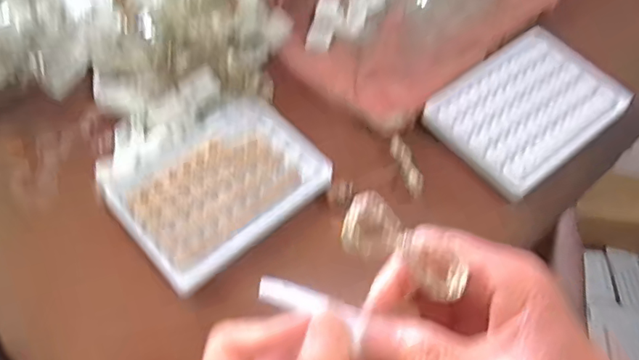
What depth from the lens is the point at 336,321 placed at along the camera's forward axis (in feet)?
0.705

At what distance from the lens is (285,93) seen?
0.436 metres

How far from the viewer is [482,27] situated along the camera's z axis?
0.452 m

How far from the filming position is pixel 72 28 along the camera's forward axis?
433 millimetres

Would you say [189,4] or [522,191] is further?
[189,4]

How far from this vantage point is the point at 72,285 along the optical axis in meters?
0.341

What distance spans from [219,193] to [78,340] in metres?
0.124

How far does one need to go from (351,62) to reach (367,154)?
0.078m

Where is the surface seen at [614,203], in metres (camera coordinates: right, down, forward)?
(0.602, 0.048, 1.104)

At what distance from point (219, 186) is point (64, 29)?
19.3cm

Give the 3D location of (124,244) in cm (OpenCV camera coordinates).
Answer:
(-13.1, 4.4, 36.3)

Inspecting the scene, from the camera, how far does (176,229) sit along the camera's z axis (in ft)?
1.171

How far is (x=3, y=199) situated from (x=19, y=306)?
0.294 feet

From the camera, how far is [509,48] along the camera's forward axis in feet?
1.436

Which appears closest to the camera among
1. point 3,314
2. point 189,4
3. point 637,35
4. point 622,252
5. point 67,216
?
point 3,314

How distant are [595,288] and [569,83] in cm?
74.6

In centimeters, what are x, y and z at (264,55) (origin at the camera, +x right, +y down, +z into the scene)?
(-4.5, -10.3, 44.7)

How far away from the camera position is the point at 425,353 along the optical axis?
20.1 centimetres

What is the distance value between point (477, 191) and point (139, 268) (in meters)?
0.239

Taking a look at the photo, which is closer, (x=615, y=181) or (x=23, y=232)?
(x=23, y=232)

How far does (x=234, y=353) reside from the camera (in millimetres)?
218

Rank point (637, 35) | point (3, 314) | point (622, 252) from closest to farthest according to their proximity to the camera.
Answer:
point (3, 314) < point (637, 35) < point (622, 252)

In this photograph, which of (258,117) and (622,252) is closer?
(258,117)
